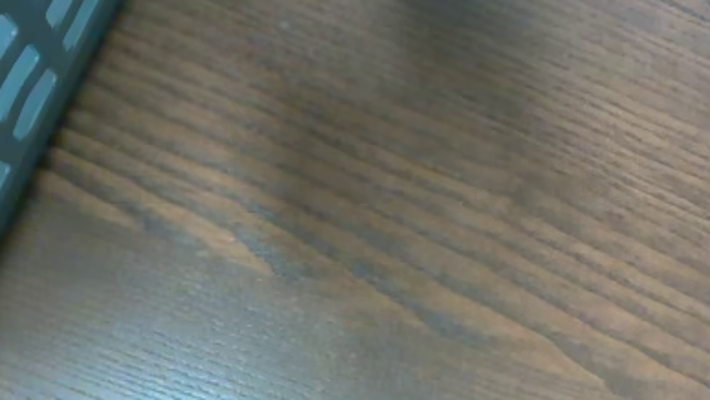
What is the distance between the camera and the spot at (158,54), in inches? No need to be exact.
11 inches
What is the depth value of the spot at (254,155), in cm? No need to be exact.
27 centimetres
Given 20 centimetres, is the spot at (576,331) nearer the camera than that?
no
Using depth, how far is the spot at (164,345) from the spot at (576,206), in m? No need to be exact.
0.20 metres
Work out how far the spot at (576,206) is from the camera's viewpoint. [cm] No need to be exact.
28 centimetres
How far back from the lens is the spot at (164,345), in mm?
250 millimetres
